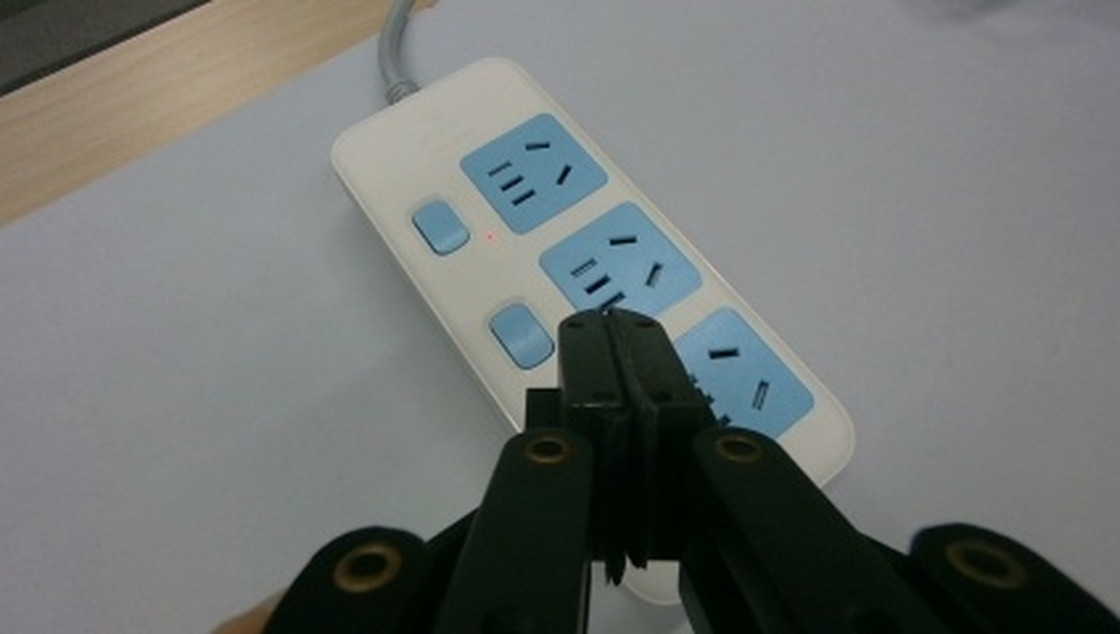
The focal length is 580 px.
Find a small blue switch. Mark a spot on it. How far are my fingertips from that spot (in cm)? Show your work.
Where the fingertips would meet: at (609, 355), depth ≈ 11.4 cm
Small blue switch: at (516, 326), depth ≈ 15.4 cm
Forward = object depth - fingertip depth = 15.4 - 11.4 = 4.0 cm
Right of the fingertips ≈ -2.1 cm
Down from the fingertips ≈ -0.5 cm
Straight-line distance = √(forward² + right² + down²) = √(4.0² + (-2.1)² + (-0.5)²) = 4.5 cm
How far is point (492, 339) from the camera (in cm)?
15.4
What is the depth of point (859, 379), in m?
0.180
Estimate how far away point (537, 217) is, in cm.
16.7
